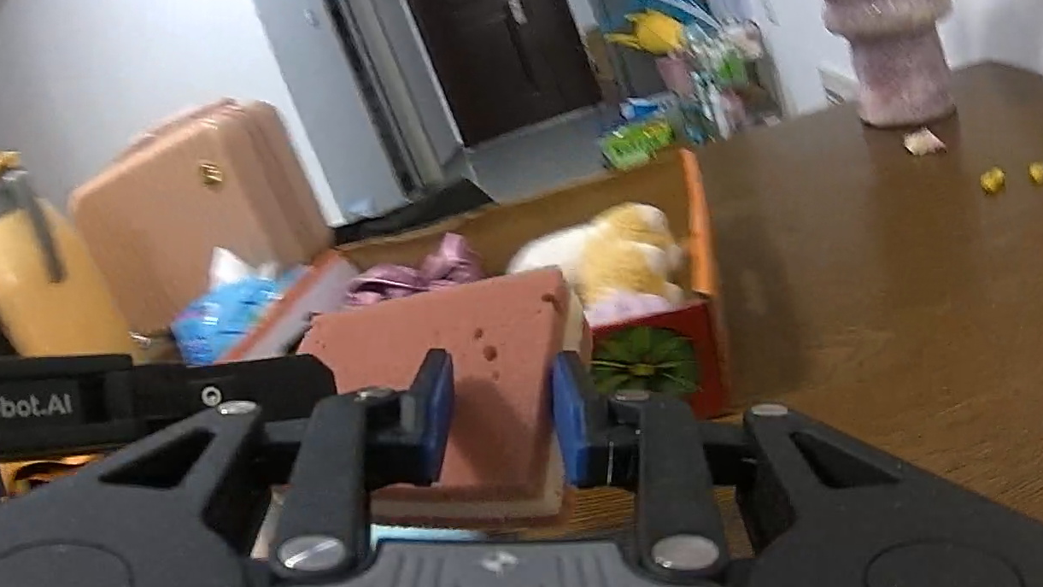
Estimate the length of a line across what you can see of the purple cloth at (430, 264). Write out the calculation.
Real span ≈ 10.7 cm
Endpoints: (351, 282), (476, 254)
Span in the image = √((476 - 351)² + (282 - 254)²) = 128 px
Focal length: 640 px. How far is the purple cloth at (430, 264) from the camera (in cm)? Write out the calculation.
Depth = focal length × real span / span in the image = 640 × 10.7 / 128 = 53.5 cm
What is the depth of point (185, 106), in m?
2.922
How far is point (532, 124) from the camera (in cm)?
502.4
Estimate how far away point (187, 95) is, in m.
2.902
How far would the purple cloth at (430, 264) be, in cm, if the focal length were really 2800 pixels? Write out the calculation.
Depth = focal length × real span / span in the image = 2800 × 10.7 / 128 = 234.1 cm
